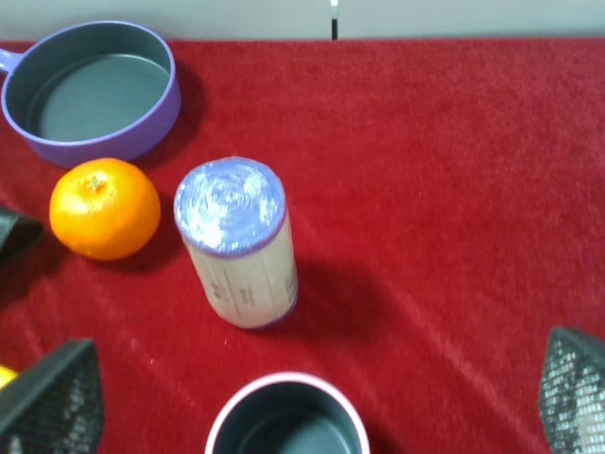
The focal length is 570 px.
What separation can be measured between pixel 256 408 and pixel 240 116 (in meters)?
0.259

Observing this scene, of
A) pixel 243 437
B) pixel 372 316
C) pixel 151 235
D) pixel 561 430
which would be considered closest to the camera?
pixel 561 430

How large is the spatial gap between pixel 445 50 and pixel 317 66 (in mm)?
119

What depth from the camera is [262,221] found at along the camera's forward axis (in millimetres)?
306

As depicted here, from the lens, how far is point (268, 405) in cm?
34.7

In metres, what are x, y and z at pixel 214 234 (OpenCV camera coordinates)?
(-0.046, 0.002, 0.304)

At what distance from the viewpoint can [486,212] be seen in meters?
0.435

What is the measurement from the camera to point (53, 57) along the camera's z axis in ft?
1.699

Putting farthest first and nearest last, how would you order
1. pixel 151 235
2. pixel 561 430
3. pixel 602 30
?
pixel 602 30, pixel 151 235, pixel 561 430

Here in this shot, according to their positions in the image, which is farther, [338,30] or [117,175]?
[338,30]

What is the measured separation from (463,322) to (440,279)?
0.112 ft

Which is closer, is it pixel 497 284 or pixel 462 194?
pixel 497 284

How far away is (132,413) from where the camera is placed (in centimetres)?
36.5

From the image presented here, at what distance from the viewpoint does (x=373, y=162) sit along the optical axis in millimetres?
465

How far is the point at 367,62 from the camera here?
0.525 m

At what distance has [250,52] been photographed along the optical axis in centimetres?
53.9

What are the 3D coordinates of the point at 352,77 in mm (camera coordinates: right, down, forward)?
(47, -139, 516)

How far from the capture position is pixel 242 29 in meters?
0.551

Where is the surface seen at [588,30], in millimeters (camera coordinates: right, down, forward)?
(270, -187, 539)

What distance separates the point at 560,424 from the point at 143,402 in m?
0.306

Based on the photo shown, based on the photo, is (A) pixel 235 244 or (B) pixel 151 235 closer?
(A) pixel 235 244

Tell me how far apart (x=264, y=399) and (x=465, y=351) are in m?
0.139

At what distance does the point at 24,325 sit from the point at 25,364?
1.16 inches
